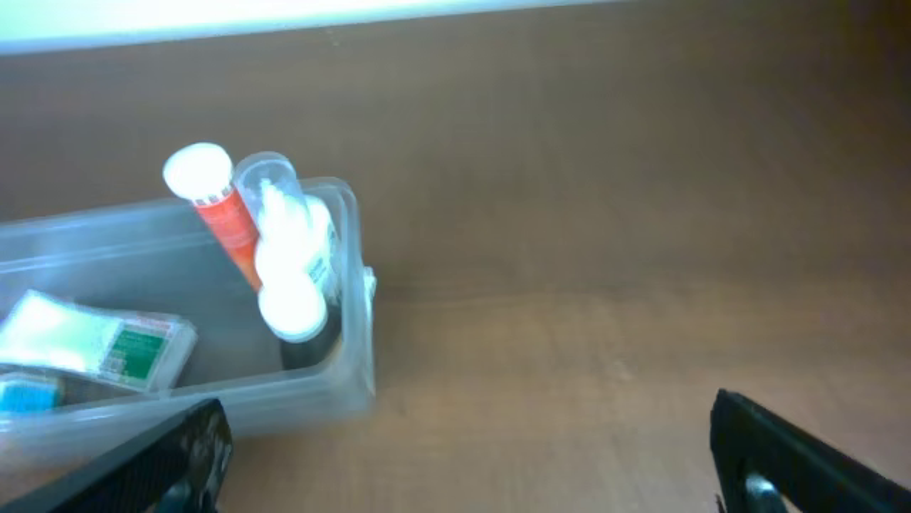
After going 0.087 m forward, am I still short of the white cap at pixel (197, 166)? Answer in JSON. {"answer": true}
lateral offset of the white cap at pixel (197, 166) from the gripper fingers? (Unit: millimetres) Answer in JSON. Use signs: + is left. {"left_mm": 141}
